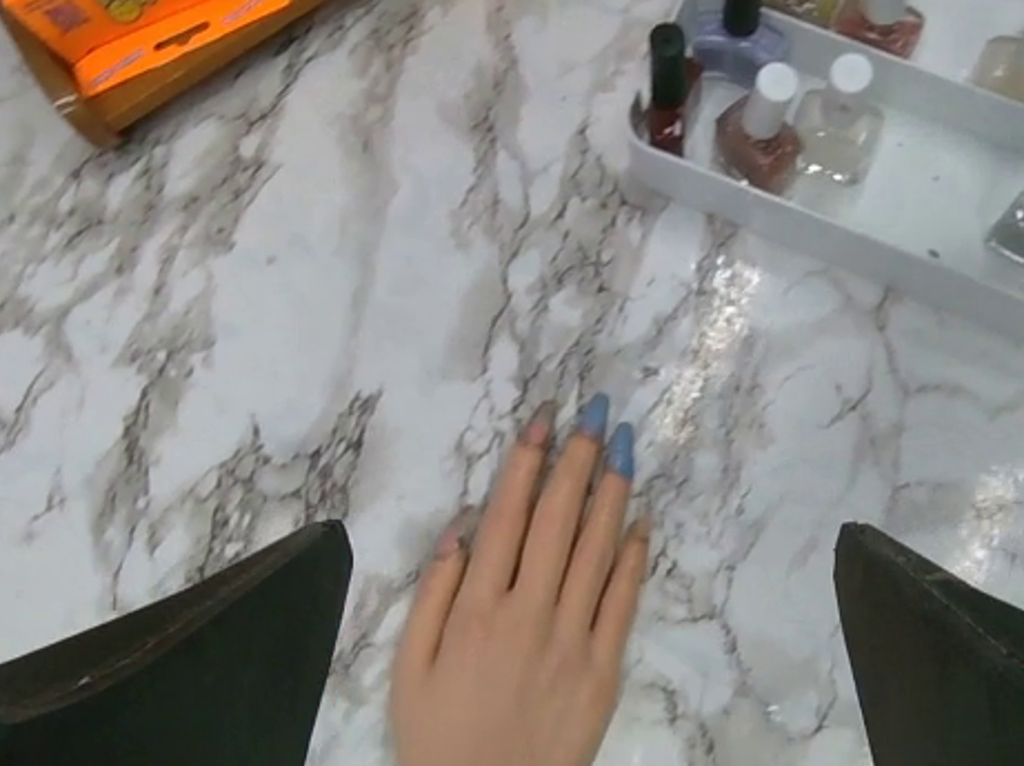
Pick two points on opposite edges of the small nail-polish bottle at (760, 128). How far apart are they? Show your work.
Real size ≈ 3.1 cm
Edge pixels: (716, 128), (791, 128)
Size in pixels = 791 - 716 = 75 px
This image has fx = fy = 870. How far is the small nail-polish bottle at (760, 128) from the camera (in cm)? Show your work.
Distance = focal length * real size / size in pixels = 870 * 3.1 / 75 = 36.0 cm
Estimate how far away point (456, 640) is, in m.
0.33
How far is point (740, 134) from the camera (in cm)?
34.9
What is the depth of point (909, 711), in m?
0.11
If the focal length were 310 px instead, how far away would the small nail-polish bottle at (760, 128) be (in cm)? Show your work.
Distance = focal length * real size / size in pixels = 310 * 3.1 / 75 = 12.8 cm
